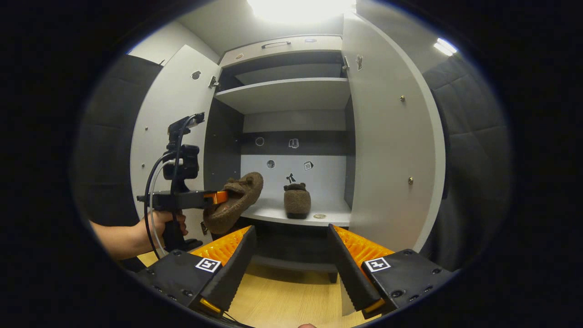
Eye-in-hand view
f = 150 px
Q: Say whether the surface at [227, 161] is located less than 0.4 m from the camera that shot this.
(A) No
(B) Yes
A: A
Q: If I'm looking through this camera, how far away is the surface at [319, 235]?
(A) 0.14 m
(B) 0.34 m
(C) 0.22 m
(D) 0.53 m
A: D
Q: For the log: distance between the surface at [204, 165] and the surface at [236, 102]?
(A) 0.08 m
(B) 0.32 m
(C) 0.16 m
A: B
Q: Need depth of the surface at [346, 145] from the camera.
(A) 0.98 m
(B) 0.62 m
A: B
Q: How far from the camera would you say the surface at [204, 165] is?
(A) 1.84 m
(B) 0.44 m
(C) 0.90 m
A: B
Q: How far away from the viewer does the surface at [286, 146] sit?
(A) 0.68 m
(B) 0.34 m
(C) 0.48 m
A: A
